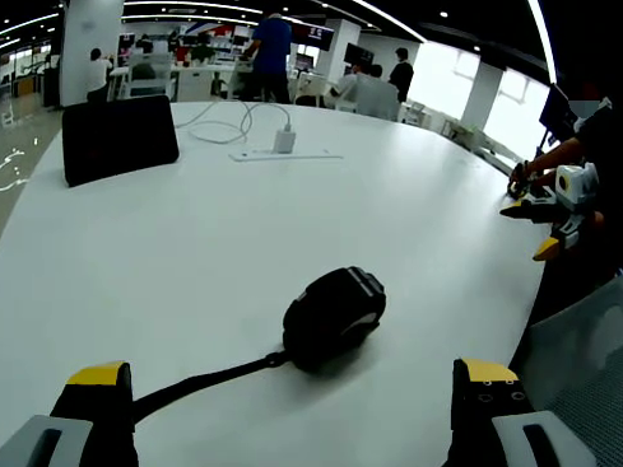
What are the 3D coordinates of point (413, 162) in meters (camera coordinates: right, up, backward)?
(0.350, 0.244, -0.863)

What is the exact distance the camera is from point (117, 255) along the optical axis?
0.848 ft

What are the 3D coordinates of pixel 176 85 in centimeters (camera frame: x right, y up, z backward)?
(-156.0, 172.5, -253.4)

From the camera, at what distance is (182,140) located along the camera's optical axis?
56.3 centimetres

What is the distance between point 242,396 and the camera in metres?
0.185

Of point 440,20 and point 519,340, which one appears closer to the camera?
point 519,340

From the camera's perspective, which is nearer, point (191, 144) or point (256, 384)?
point (256, 384)

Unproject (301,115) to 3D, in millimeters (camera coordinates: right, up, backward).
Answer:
(-40, 481, -1027)

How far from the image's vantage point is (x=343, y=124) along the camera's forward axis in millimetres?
1085

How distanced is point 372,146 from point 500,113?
508.6 centimetres

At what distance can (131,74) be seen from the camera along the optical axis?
2.004 meters

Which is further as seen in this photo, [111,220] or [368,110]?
[368,110]

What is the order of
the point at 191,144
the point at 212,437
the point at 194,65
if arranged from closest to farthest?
the point at 212,437 → the point at 191,144 → the point at 194,65

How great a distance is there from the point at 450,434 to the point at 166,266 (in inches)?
13.61

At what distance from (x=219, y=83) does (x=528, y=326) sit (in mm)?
3720

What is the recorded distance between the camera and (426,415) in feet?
0.646

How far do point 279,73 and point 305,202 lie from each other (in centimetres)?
286.1

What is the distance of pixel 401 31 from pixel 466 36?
1.715 meters

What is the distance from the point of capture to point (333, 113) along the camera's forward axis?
4.022 feet

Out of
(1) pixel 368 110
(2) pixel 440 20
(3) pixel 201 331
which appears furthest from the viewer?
(2) pixel 440 20

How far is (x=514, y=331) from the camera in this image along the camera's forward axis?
310 mm

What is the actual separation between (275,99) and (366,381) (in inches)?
126.79

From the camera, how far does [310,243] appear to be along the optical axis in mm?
365
